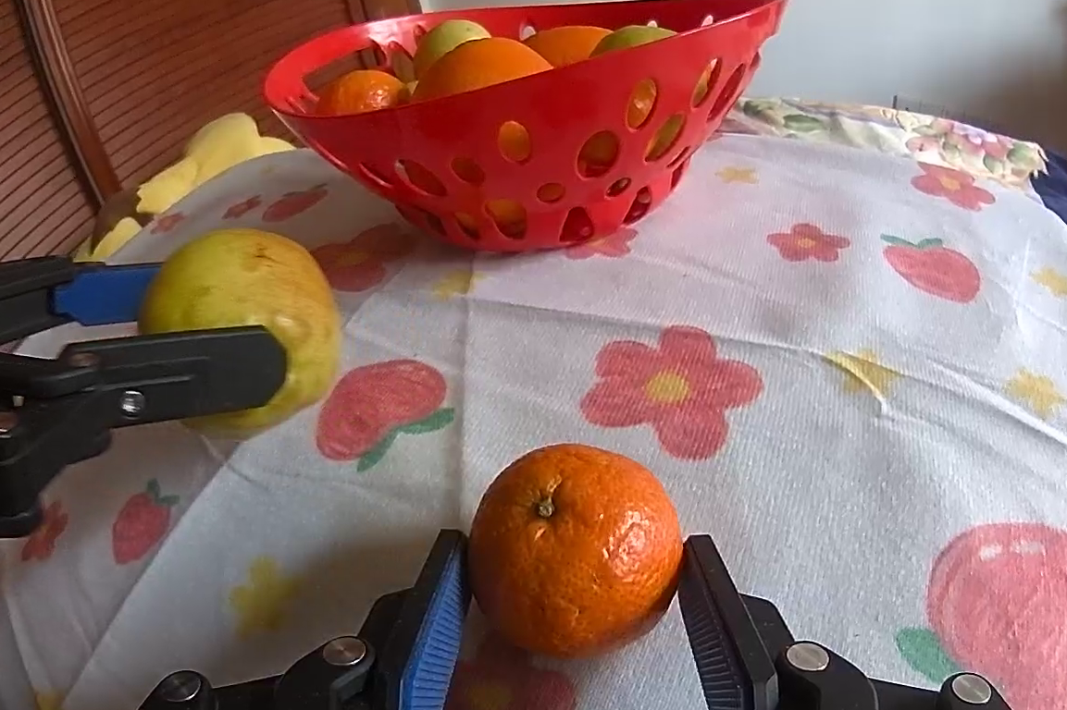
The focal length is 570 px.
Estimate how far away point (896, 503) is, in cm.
13.8
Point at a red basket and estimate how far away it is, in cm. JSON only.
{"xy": [590, 175], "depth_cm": 19.5}
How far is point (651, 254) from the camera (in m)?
0.234
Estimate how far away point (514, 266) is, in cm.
23.9
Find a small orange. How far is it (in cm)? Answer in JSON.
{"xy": [576, 533], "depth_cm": 10.1}
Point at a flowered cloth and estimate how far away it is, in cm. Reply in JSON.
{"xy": [874, 374], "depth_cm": 17.1}
